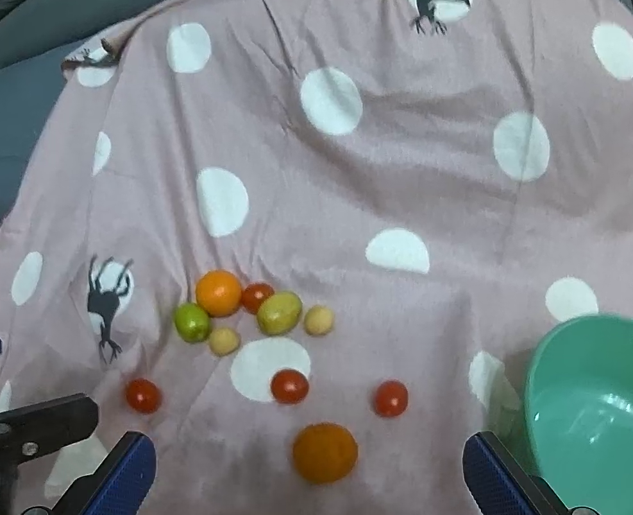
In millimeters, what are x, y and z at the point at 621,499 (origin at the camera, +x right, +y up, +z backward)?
(234, -167, -186)

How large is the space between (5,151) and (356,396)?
2.233ft

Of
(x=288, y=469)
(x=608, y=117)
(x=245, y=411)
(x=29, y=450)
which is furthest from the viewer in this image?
(x=608, y=117)

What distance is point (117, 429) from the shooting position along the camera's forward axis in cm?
25.9

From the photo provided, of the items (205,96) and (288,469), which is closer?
(288,469)

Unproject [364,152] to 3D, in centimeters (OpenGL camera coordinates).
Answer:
(4.9, 10.8, -39.3)

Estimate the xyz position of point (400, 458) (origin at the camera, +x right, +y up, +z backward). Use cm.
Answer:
(5.8, -13.5, -23.9)

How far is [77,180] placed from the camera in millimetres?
432

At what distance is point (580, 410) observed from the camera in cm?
24.9

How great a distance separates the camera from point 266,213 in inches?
16.23

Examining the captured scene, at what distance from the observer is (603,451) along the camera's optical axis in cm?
22.2

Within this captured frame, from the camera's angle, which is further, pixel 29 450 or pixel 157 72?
pixel 157 72

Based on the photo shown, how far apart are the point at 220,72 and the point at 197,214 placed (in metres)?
0.168

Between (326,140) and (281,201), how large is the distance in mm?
81

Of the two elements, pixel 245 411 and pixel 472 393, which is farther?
pixel 245 411

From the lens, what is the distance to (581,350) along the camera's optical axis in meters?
0.249

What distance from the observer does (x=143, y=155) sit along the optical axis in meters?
0.410

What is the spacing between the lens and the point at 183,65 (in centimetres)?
40.9

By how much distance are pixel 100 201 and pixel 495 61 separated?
1.436 feet

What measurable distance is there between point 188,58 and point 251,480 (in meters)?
0.438

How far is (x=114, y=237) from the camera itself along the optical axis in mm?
371

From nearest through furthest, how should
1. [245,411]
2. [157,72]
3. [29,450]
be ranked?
1. [29,450]
2. [245,411]
3. [157,72]

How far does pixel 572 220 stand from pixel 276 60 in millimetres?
368
